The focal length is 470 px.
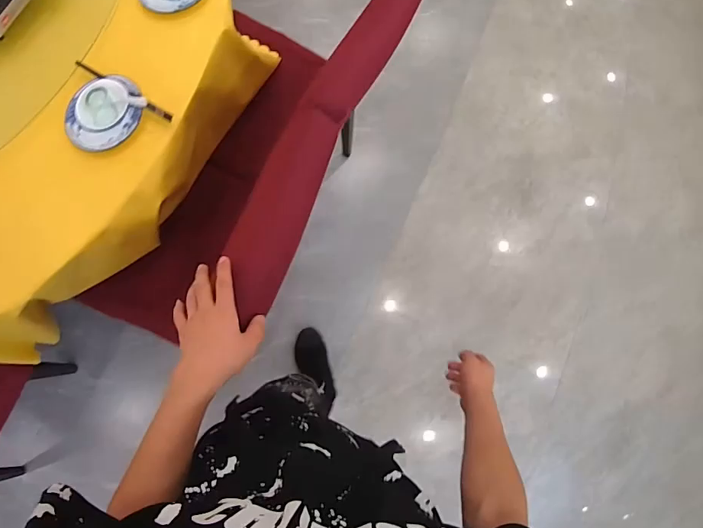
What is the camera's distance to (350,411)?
147.1 centimetres

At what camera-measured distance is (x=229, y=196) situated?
3.614ft

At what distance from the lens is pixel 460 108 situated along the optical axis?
5.796 ft

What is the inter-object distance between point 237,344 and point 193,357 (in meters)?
0.06

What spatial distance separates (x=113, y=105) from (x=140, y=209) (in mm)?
200

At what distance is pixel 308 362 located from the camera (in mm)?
1481

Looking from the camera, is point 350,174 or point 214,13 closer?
point 214,13

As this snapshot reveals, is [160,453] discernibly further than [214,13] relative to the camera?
No

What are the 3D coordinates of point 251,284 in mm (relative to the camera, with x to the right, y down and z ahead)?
(-124, 27, 577)

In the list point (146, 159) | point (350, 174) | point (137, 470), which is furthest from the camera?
point (350, 174)

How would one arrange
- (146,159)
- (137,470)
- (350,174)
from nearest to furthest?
(137,470), (146,159), (350,174)

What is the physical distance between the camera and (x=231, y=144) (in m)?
1.12

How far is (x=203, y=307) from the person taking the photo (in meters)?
0.55

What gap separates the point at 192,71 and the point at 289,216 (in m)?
0.43

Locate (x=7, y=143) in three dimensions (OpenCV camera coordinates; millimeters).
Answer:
(-713, -217, 760)

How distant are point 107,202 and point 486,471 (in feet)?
2.37

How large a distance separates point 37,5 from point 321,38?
1318 mm

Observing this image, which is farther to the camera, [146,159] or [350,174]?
[350,174]

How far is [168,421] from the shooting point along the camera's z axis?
1.475 ft

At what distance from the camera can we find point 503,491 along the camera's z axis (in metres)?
0.50

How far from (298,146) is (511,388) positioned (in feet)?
4.50

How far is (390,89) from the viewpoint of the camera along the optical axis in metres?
1.74

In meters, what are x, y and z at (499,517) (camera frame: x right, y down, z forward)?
(0.165, 0.297, 0.468)
